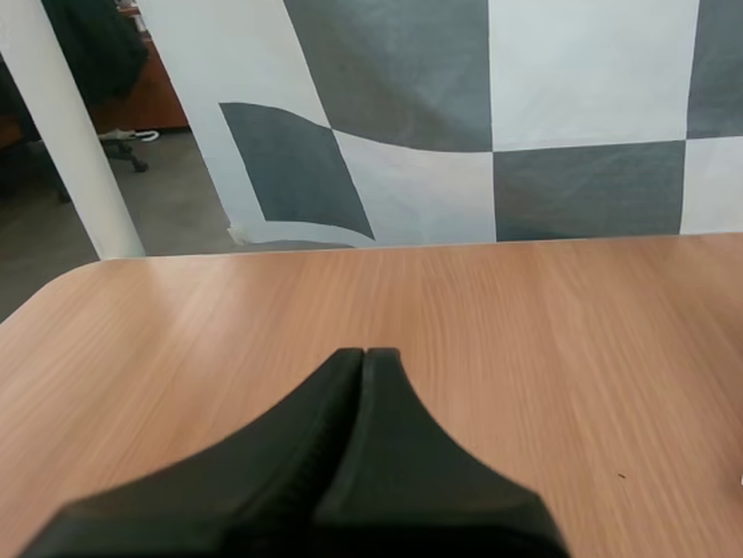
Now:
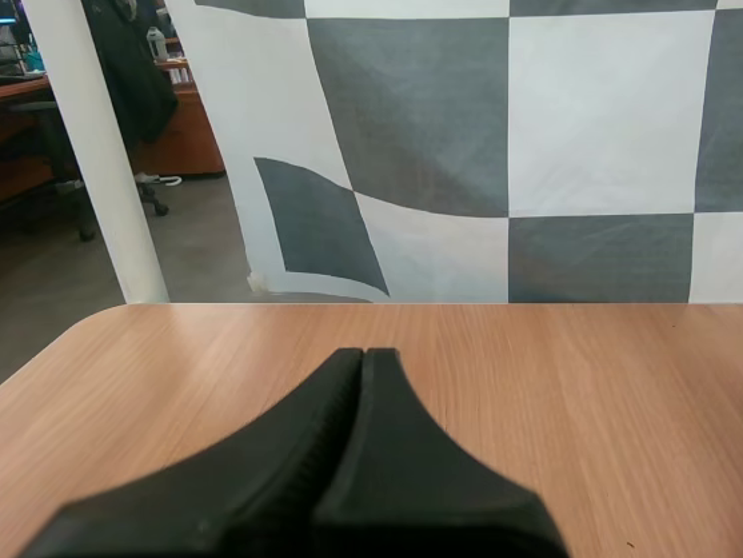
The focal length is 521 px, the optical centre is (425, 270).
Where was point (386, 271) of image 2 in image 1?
[370, 213]
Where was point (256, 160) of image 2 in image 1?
[222, 106]
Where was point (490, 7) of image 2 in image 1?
out of view
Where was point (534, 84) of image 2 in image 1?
[516, 5]
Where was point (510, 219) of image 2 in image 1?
[494, 153]
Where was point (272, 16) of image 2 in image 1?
out of view
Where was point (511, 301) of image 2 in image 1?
[499, 239]
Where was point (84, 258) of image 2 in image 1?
[66, 219]
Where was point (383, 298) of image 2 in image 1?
[367, 242]
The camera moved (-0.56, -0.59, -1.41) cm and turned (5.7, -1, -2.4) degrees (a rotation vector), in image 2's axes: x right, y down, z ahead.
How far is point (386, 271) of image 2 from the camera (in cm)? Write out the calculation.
Match in image 1: (370, 213)
Lens distortion: small
With the camera's turn undone = (370, 213) rotated by (-5.7, 1, 2.4) degrees = (381, 263)
Shift in y = 263 − 271 = -8 px, too small to triangulate
Depth by eye ≈ 48.1 cm
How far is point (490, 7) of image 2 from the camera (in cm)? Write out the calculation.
Match in image 1: out of view, so can't triangulate
Depth by eye ≈ 39.3 cm
